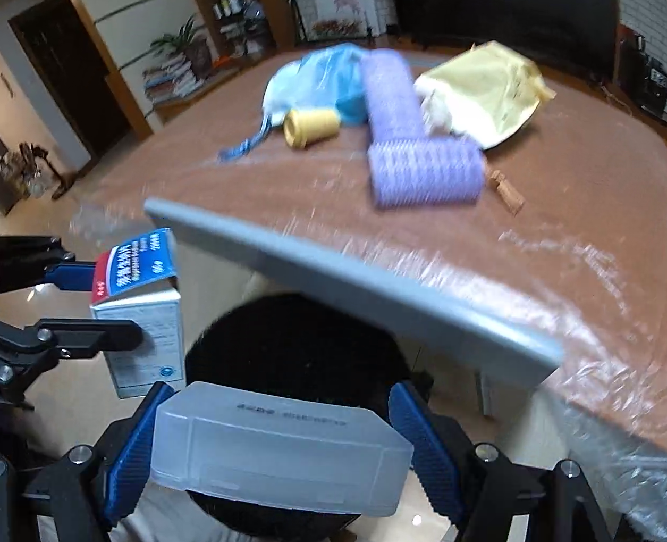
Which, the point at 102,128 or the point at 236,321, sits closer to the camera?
the point at 236,321

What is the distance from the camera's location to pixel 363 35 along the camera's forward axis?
1.514 meters

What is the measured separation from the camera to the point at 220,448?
3.02 inches

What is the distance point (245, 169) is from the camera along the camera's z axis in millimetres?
268

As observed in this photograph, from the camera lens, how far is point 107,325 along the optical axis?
0.119 meters

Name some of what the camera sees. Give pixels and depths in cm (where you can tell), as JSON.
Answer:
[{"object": "frosted translucent plastic case", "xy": [279, 457], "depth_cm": 7.8}, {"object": "purple rollers", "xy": [425, 173], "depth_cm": 18.5}, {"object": "matt brown table", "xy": [592, 202]}, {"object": "round black bin", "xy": [301, 351]}]

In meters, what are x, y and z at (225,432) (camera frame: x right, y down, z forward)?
(-0.029, 0.044, 0.078)

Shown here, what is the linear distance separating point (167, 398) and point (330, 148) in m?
0.231

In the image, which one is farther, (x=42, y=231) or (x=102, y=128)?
(x=102, y=128)

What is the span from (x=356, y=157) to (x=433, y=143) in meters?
0.077

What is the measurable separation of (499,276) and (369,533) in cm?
40.3

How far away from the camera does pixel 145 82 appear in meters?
1.459

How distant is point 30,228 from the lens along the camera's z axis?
207.3 cm

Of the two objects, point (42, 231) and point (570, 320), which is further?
point (42, 231)

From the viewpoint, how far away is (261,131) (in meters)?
0.299

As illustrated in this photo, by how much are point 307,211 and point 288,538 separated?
0.783ft

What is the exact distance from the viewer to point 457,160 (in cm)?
18.1

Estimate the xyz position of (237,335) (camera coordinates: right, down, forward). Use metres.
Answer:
(-0.095, 0.063, 0.312)
